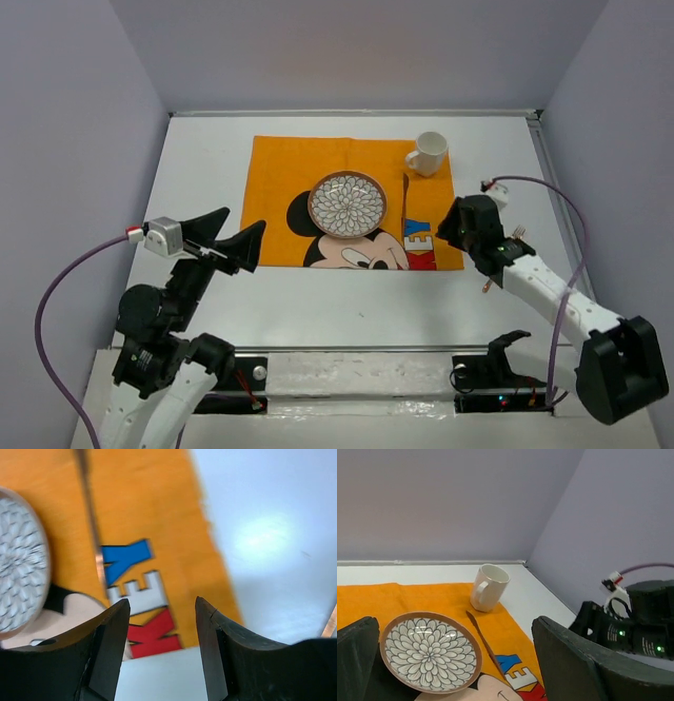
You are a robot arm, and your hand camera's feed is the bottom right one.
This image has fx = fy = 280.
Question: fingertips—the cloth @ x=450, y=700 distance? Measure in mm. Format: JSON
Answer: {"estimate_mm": 404}

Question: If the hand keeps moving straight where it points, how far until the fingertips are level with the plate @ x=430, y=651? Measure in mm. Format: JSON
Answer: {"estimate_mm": 181}

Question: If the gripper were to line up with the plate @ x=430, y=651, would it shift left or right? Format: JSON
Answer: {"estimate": "left"}

